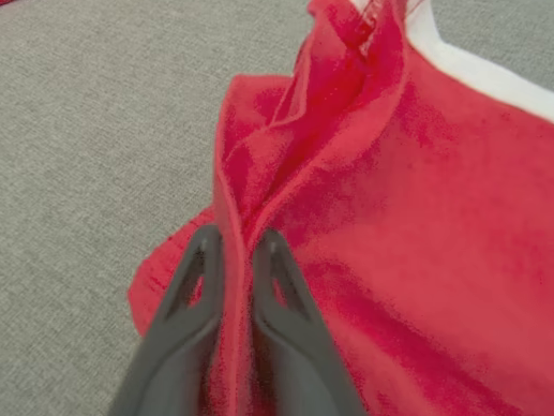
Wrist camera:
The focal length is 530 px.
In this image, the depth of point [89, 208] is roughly 21.2 centimetres.
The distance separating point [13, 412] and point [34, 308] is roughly 3.7 centimetres.
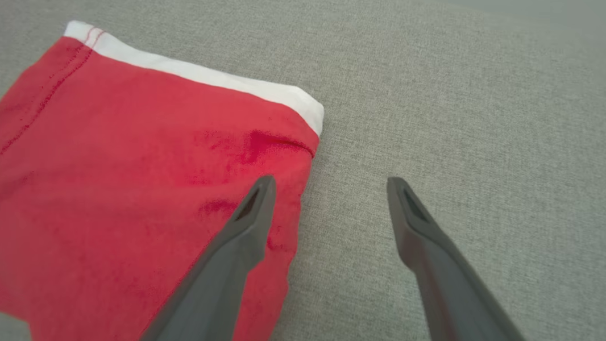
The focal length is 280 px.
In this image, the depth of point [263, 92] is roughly 15.5 centimetres.
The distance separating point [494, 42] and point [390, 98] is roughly 11.9 centimetres.
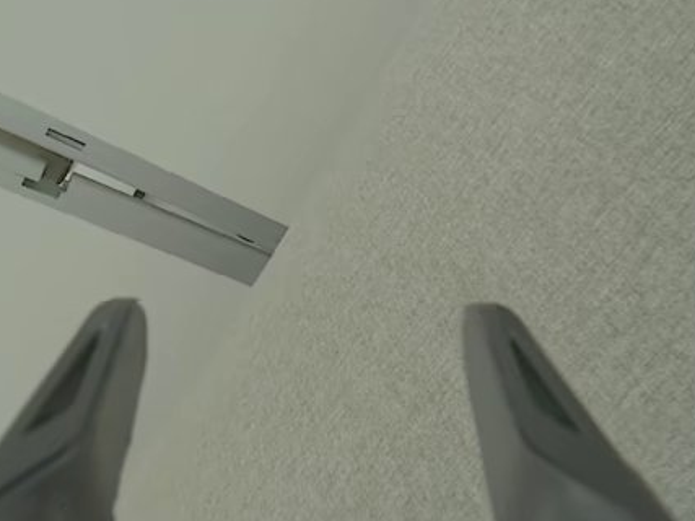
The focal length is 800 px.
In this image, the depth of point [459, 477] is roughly 24.0 centimetres.
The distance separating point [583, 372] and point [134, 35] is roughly 57.2 centimetres.
